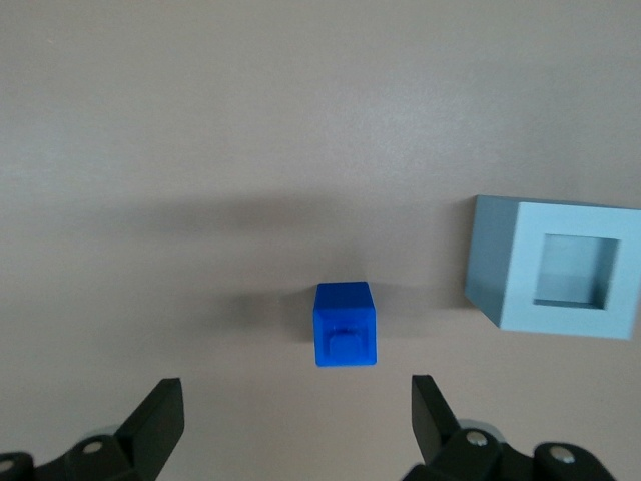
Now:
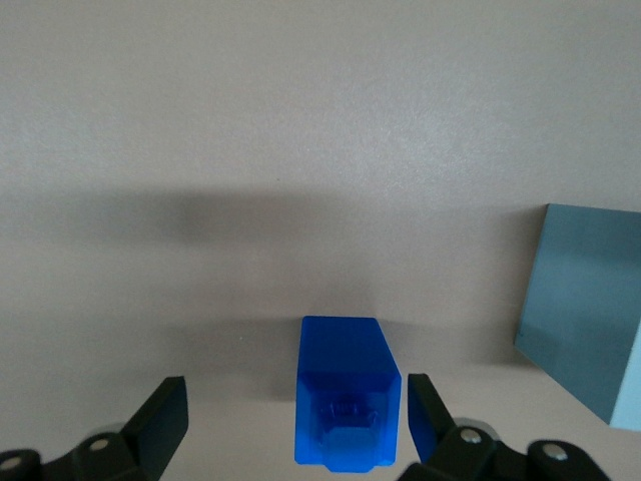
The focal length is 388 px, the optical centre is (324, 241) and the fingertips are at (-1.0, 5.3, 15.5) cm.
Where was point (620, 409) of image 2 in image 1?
[504, 318]
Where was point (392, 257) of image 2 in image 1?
[374, 239]
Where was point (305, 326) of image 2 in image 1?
[319, 289]
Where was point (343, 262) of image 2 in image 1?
[341, 244]
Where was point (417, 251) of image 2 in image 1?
[390, 234]
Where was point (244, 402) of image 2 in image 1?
[280, 343]
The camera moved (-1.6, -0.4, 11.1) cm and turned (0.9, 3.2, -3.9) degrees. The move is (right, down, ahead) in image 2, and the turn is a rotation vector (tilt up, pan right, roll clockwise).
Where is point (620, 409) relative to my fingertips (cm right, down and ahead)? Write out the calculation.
In image 1: (504, 318)
Lens distortion: small
With the camera's turn undone = (504, 318) rotated by (-0.9, -3.2, 3.9) degrees = (473, 334)
Shift in x = 473 - 620 = -147 px
Pixels from centre = 473 - 324 = 149 px
Depth = (focal length * move right - pixels from centre * move ahead) / shift = (388 * (-1.6) - 149 * 11.1) / (-147) = (-620.8 - 1653.9) / (-147) = -2274.7 / (-147) = 15.5 cm
Right of the camera ~ 12.0 cm
Down from the camera ~ 6.8 cm
Offset = (right, down, depth) - fingertips = (12.0, 6.8, 15.5) - (-1.0, 5.3, 15.5) = (13.0, 1.5, 0.0) cm
Is that point where the fingertips would close? no
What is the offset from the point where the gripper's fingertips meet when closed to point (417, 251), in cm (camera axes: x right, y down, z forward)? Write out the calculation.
In image 1: (390, 234)
Lens distortion: small
With the camera's turn undone = (390, 234) rotated by (-0.9, -3.2, 3.9) degrees = (368, 244)
Shift in x = 368 - 417 = -49 px
Pixels from centre = 368 - 324 = 44 px
Depth = (focal length * move right - pixels from centre * move ahead) / shift = (388 * (-1.6) - 44 * 11.1) / (-49) = (-620.8 - 488.4) / (-49) = -1109.2 / (-49) = 22.6 cm
Right of the camera = (x - centre x) * depth / focal length = (417 - 324) * 22.6 / 388 = 5.4 cm
Down from the camera = (y - centre y) * depth / focal length = (251 - 241) * 22.6 / 388 = 0.6 cm
Offset = (right, down, depth) - fingertips = (5.4, 0.6, 22.6) - (-1.0, 5.3, 15.5) = (6.4, -4.7, 7.1) cm
Is that point where the fingertips would close? no
